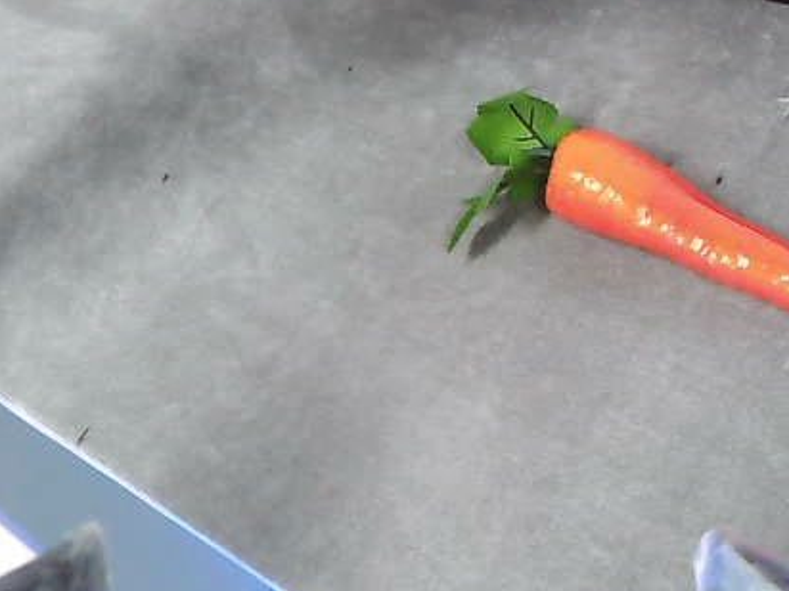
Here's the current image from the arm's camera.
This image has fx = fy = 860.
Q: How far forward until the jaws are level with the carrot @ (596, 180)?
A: approximately 0.258m
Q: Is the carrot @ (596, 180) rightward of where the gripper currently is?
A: yes
